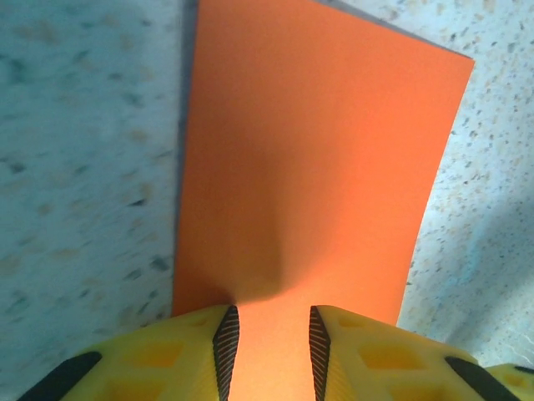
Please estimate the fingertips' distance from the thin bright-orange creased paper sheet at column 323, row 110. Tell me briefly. Close to 2.3 inches.
